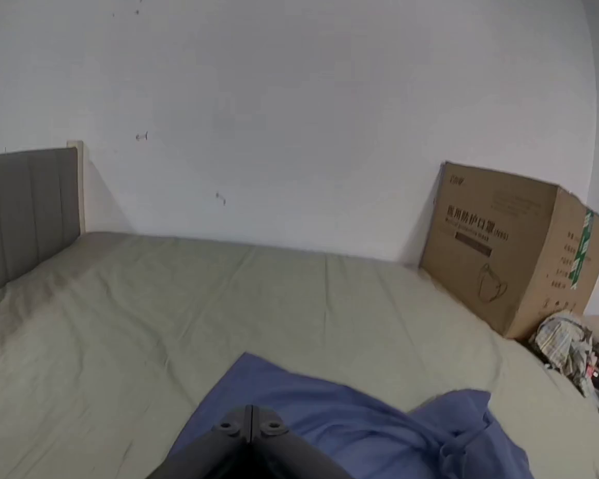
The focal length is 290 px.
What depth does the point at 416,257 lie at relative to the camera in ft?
4.366

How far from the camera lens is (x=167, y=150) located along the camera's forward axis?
1019 mm

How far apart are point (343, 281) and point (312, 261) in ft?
0.563

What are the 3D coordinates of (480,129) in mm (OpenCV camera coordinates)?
(871, -540, 1198)

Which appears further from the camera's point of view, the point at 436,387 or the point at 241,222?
the point at 241,222

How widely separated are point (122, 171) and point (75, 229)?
298 mm

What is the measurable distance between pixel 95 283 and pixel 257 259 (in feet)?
1.740

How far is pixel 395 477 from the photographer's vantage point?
0.290 meters

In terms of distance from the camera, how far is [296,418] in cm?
36.8

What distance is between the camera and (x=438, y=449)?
323 millimetres

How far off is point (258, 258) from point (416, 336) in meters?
0.569

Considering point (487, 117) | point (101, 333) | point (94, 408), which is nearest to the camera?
point (94, 408)

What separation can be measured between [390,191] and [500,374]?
2.749 ft

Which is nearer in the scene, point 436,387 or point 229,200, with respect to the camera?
point 436,387

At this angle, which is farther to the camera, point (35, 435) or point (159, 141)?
point (159, 141)

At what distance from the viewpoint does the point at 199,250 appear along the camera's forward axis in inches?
38.39

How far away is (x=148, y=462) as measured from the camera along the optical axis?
24.4 cm

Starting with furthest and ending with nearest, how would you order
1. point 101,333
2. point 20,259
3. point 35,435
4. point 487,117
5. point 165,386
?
1. point 487,117
2. point 20,259
3. point 101,333
4. point 165,386
5. point 35,435

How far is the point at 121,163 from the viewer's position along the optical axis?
3.261 ft

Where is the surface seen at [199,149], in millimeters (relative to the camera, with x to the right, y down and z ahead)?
(-366, -351, 1043)

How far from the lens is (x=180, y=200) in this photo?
1081 mm

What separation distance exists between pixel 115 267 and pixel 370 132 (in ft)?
3.438

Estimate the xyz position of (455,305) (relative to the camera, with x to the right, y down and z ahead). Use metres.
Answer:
(0.560, 0.213, 0.938)
